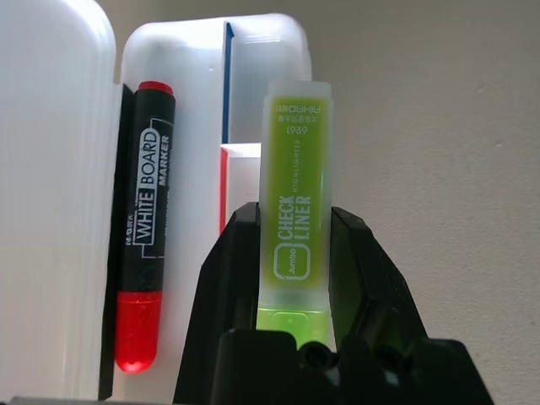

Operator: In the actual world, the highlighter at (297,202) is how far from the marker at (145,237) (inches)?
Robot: 3 inches
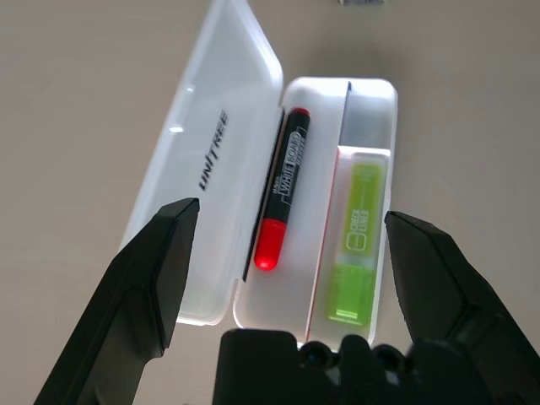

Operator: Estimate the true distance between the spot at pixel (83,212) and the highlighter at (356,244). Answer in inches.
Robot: 9 inches
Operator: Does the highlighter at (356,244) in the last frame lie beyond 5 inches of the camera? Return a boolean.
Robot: true
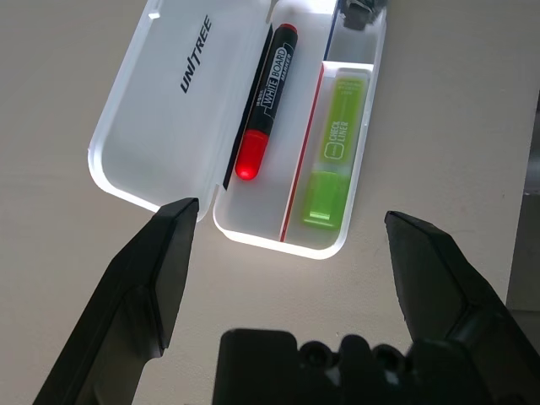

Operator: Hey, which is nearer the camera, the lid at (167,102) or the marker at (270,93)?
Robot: the lid
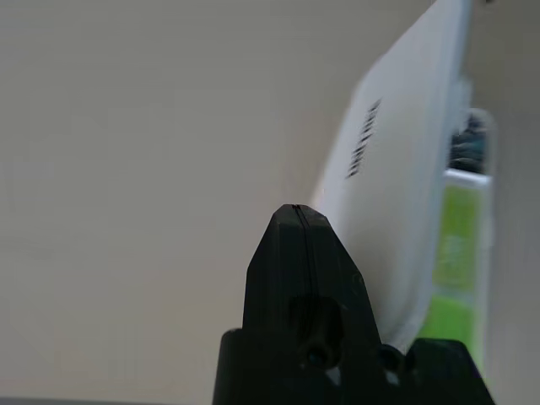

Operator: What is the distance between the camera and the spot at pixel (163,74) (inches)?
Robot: 13 inches
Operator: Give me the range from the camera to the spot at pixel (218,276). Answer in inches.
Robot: 8 inches
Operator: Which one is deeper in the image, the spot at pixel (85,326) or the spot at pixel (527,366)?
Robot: the spot at pixel (85,326)
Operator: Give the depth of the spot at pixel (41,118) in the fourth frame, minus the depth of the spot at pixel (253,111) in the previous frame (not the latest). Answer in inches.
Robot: 3 inches
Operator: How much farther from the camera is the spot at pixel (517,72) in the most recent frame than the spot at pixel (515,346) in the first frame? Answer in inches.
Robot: 5 inches
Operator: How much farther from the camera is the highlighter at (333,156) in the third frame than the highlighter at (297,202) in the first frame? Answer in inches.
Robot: 4 inches
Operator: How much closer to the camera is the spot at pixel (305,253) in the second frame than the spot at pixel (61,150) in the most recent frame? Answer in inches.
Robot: 2 inches
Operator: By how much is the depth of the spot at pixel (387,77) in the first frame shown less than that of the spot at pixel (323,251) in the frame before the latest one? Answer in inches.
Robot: 2 inches
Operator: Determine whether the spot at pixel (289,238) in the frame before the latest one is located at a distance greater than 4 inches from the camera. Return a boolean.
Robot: true
